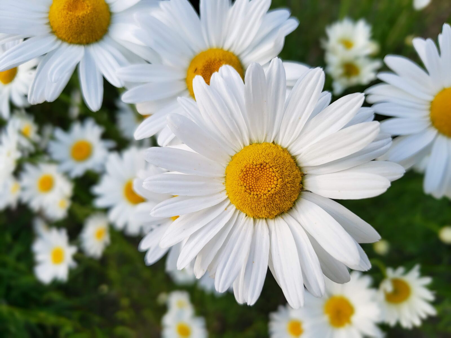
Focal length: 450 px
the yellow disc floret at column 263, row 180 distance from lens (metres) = 0.108
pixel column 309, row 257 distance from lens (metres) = 0.106
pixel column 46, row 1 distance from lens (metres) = 0.125
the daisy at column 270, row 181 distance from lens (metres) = 0.108
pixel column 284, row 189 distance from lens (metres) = 0.108
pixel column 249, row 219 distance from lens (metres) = 0.113
